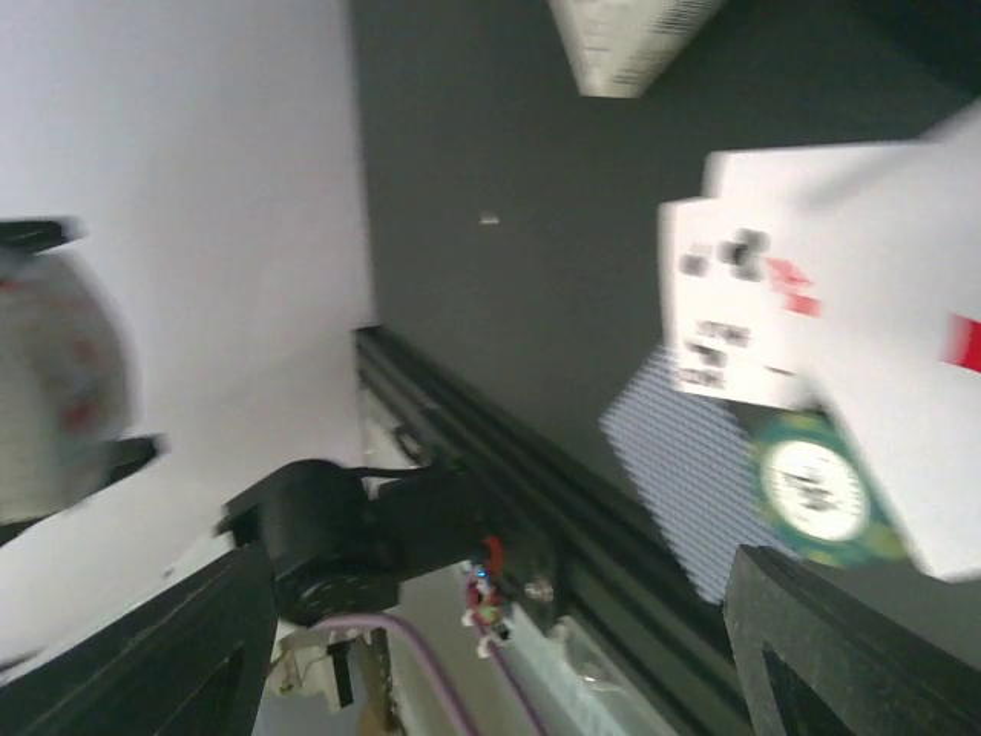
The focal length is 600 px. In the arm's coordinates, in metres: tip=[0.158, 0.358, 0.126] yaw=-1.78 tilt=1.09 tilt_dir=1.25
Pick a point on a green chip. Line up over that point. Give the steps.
Green chip: pixel (816, 491)
Going straight down, the gripper lands at: (870, 445)
Offset right in the picture: about -0.012 m
Offset up in the picture: about -0.018 m
Picture right, in the arm's axes = (cos(yaw), sin(yaw)) = (cos(-1.78), sin(-1.78)) = (-0.208, -0.978)
Picture up, in the arm's axes = (-sin(yaw), cos(yaw)) = (0.978, -0.208)
Move = offset right * picture right + offset up * picture up = -0.012 * (-0.208, -0.978) + (-0.018) * (0.978, -0.208) = (-0.015, 0.015) m
New position = tip + move = (0.158, 0.358) + (-0.015, 0.015) = (0.143, 0.373) m
Length of the move = sqrt((-0.015)^2 + 0.015^2) = 0.021 m
Lined up before the move (within 0.02 m)? 0.021 >= 0.02, so no
